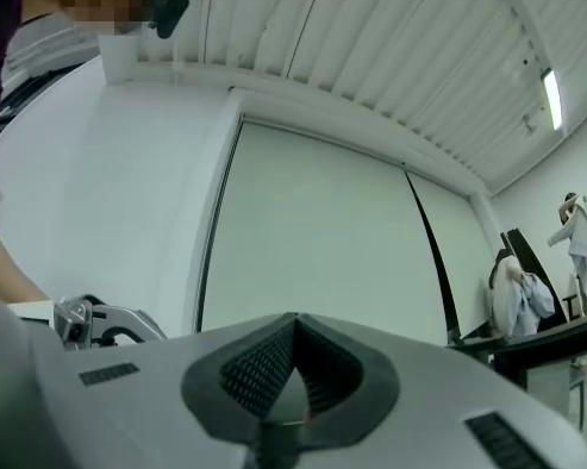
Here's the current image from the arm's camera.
Camera-to-point at (355, 136) range? Answer in a sentence.
The camera sees the point at (355, 136) at a depth of 143.7 cm.
Camera-to-point at (199, 151) range? Answer in a sentence.
The camera sees the point at (199, 151) at a depth of 76.3 cm.
Camera-to-point at (257, 271) range? Answer in a sentence.
The camera sees the point at (257, 271) at a depth of 78.3 cm.
Camera-to-point at (419, 294) range? Answer in a sentence.
The camera sees the point at (419, 294) at a depth of 111.4 cm.
